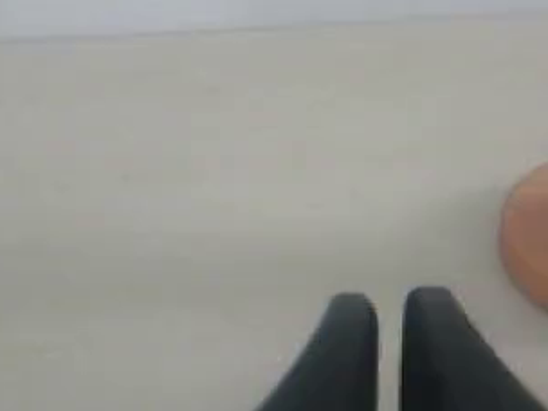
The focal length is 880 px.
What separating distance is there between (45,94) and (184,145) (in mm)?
126

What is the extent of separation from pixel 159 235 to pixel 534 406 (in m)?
0.401

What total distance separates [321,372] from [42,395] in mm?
317

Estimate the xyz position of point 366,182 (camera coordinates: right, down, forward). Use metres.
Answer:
(0.052, -0.013, 0.500)

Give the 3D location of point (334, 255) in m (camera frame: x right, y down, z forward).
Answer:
(0.030, 0.025, 0.448)

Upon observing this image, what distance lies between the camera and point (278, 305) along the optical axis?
421mm

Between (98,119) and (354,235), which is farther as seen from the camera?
(98,119)

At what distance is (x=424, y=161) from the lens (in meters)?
0.515

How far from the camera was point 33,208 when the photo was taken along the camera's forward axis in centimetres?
50.6

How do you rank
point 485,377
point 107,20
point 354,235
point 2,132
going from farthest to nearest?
point 107,20 → point 2,132 → point 354,235 → point 485,377

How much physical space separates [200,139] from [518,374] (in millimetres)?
263

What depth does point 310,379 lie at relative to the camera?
9.2cm

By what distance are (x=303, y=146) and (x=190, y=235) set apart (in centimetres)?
10.3

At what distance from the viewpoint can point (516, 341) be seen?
38.6 cm

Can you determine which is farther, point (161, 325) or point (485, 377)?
point (161, 325)

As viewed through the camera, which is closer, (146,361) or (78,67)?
(146,361)

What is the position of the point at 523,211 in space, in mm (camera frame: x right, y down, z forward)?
(123, 4, 430)

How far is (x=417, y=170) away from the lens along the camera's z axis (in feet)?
1.668

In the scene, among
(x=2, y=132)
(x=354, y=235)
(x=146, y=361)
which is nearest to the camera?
(x=146, y=361)

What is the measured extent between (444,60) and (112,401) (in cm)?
35.8

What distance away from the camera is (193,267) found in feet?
1.477

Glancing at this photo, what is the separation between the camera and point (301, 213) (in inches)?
18.91

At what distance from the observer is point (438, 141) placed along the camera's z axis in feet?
1.749
